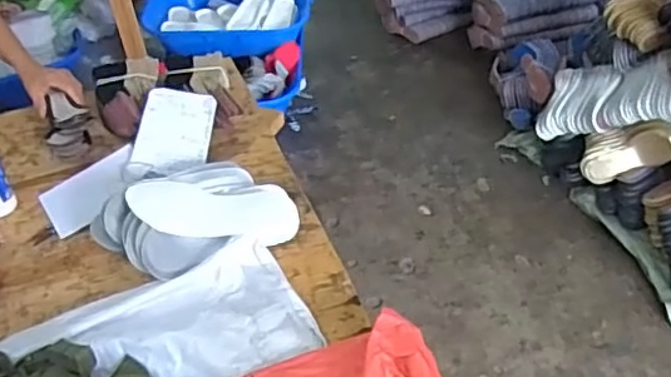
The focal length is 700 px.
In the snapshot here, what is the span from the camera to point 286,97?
2.424 meters

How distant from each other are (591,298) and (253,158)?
3.373ft

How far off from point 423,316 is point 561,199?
571 millimetres

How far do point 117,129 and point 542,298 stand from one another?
1144mm

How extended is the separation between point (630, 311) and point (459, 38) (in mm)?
1377

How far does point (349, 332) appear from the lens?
95.8cm

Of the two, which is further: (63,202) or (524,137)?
(524,137)

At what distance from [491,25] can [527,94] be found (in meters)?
0.381

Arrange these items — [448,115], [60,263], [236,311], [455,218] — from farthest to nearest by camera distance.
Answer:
[448,115] → [455,218] → [60,263] → [236,311]

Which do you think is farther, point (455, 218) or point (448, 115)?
point (448, 115)

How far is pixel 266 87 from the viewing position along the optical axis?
2319mm

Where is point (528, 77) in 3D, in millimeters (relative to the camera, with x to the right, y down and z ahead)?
(636, -369, 2295)

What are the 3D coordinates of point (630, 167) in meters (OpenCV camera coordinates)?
(0.784, -0.059, 1.877)

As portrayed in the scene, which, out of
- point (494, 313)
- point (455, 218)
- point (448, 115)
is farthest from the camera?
point (448, 115)

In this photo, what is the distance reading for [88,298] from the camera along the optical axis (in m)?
1.031

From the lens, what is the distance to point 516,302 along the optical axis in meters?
1.823

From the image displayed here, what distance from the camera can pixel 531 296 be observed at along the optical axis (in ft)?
6.013

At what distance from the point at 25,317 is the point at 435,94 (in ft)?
5.899

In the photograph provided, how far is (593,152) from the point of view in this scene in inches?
77.36

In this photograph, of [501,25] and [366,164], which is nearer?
[366,164]

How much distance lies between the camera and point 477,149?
89.32 inches

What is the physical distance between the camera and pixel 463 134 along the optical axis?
7.673ft

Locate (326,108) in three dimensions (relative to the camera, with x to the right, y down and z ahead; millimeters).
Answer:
(-32, -293, 2529)
